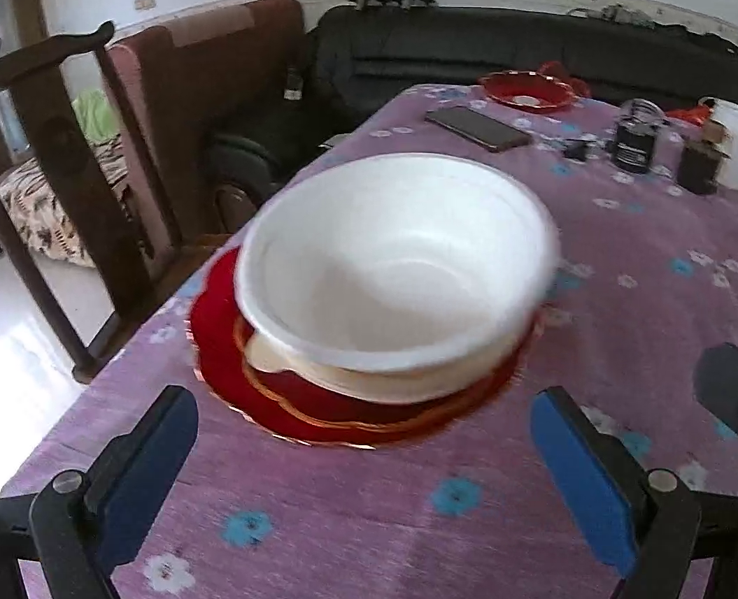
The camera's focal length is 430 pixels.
| est. distance the table at (681, 286) to the white bowl at (398, 272) | 25 centimeters |
| est. distance the red plate at (289, 397) to the surface at (294, 588) | 10 centimeters |
| est. distance the surface at (273, 534) to the surface at (328, 184) | 19 centimeters |
| est. distance the surface at (270, 154) to the surface at (257, 581) | 128 centimeters |
| est. distance the surface at (55, 398) to the surface at (508, 24) | 212 centimeters |
| the red plate at (289, 397) z distance from camera | 22 centimeters |
| farther from lens, the surface at (273, 534) or the white bowl at (398, 272) | The white bowl at (398, 272) |
| the table at (681, 286) distance from lens | 30 centimeters |
